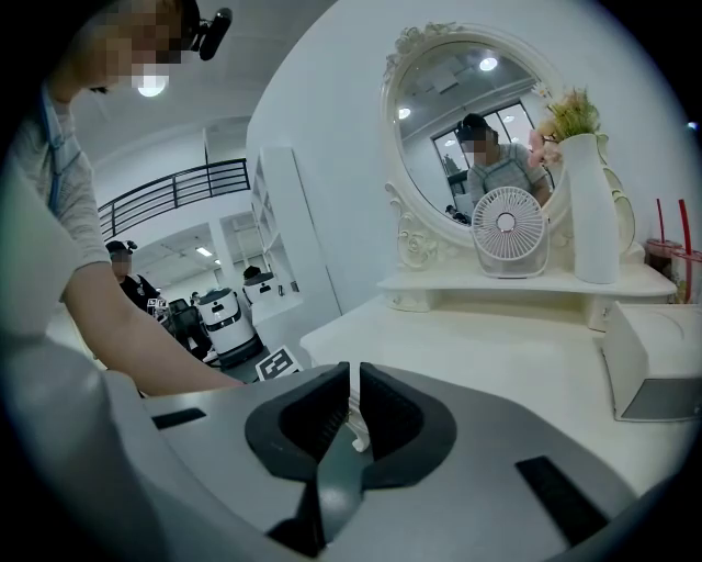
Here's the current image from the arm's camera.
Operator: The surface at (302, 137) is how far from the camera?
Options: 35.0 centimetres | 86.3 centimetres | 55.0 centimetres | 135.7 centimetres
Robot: 86.3 centimetres
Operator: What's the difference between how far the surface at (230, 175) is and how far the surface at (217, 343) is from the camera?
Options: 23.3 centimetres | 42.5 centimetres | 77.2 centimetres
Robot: 77.2 centimetres
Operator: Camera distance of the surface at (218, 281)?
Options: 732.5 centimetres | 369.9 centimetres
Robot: 369.9 centimetres
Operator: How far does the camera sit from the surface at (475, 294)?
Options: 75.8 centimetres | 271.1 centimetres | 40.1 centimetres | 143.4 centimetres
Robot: 40.1 centimetres
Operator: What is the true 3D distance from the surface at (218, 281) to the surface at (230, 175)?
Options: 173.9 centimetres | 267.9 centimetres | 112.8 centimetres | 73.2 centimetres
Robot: 267.9 centimetres
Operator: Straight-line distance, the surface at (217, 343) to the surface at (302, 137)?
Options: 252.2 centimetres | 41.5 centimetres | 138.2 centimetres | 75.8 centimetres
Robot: 252.2 centimetres
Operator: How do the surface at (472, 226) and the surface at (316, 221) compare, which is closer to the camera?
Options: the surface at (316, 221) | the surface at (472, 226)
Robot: the surface at (472, 226)
